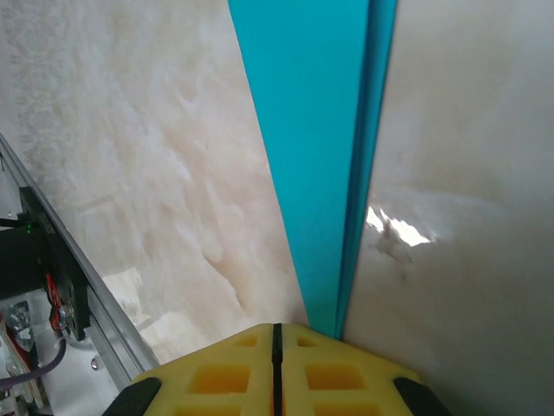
Input: What's the depth to the spot at [88, 377]? Use millimetres. Number only.
Output: 324
Input: What's nearer the camera in this picture, the rail at [95, 281] or the spot at [209, 166]?
Output: spot at [209, 166]
Input: From where this photo was taken, how far away is the plane at [312, 147]? Use millimetres. Number only.
Output: 75
